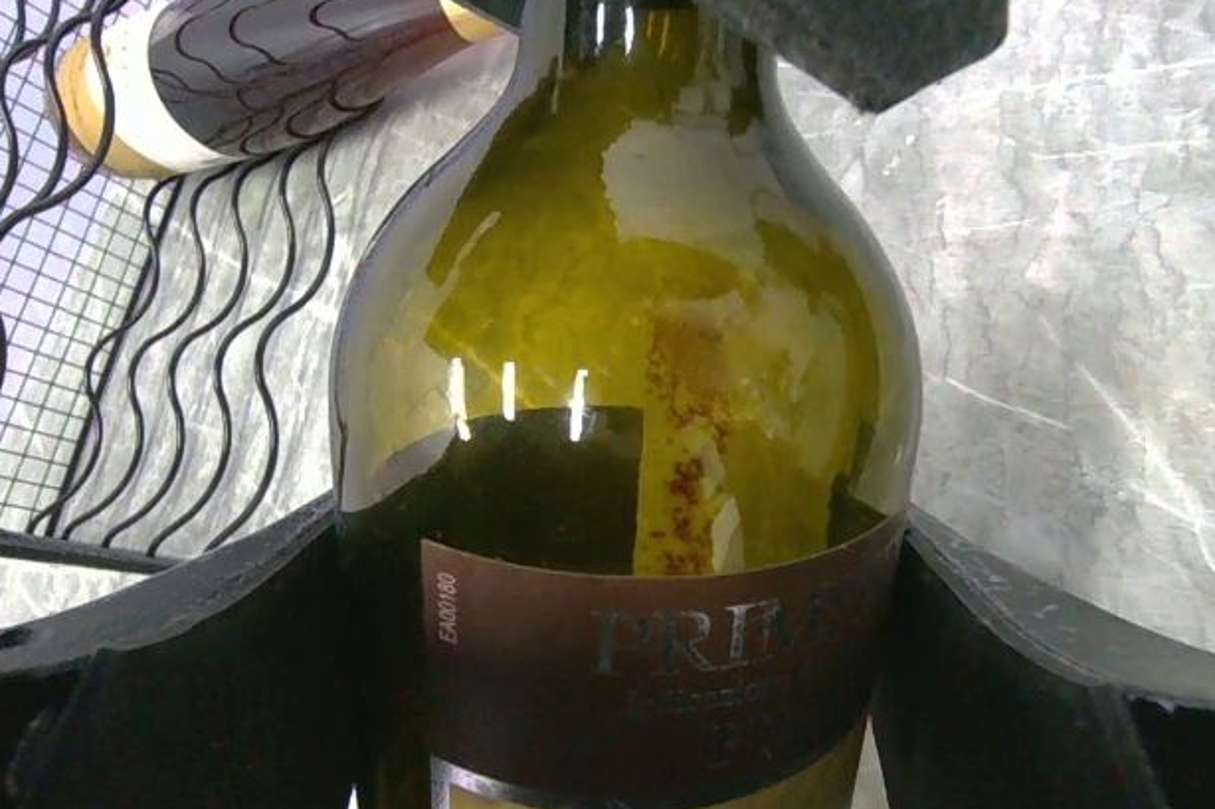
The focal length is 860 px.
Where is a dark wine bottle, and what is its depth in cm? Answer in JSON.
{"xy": [622, 384], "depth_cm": 8.0}
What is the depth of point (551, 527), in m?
0.08
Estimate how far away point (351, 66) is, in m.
0.35
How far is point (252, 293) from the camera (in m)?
0.41
